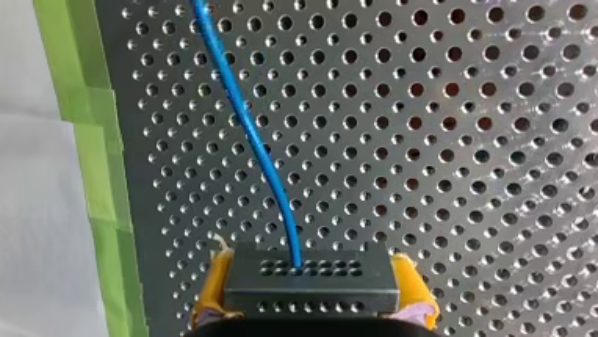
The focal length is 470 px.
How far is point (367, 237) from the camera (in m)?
0.33
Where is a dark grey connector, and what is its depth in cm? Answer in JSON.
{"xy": [311, 276], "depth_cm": 12.2}
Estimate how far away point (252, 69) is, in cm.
30.7
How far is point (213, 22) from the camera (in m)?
0.30
